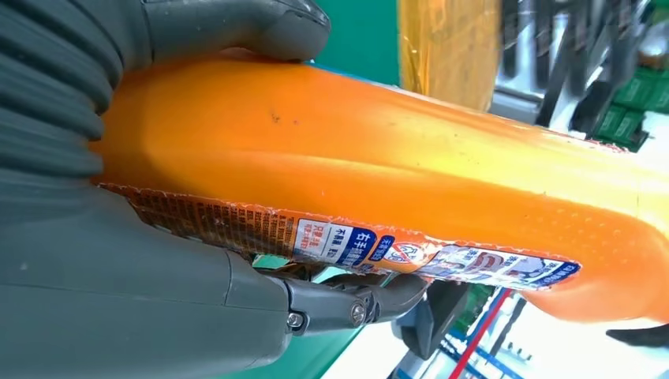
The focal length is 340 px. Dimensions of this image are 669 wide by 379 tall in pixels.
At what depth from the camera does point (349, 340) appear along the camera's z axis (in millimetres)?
781

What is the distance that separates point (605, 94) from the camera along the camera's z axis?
1.722 meters

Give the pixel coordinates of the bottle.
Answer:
[395, 166]

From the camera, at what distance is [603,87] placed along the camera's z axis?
5.614ft

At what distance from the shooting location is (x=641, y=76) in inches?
118.16
